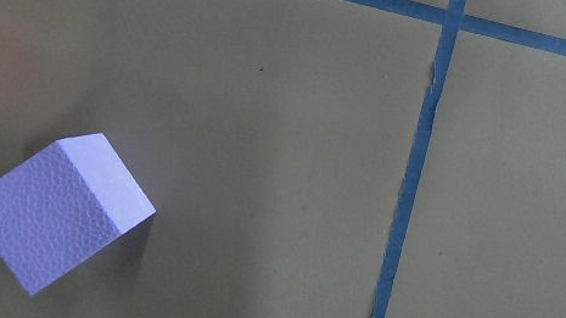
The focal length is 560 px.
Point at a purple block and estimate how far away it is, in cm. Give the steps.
Location: (60, 210)
Endpoints: (28, 160), (92, 256)
Apparent span = √((92 - 28)² + (256 - 160)²) = 115 px
Physical span ≈ 5.9 cm
Distance from the camera = focal length × physical span / apparent span = 560 × 5.9 / 115 = 28.7 cm
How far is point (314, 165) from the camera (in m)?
0.355
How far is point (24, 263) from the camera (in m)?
0.287
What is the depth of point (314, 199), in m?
0.356
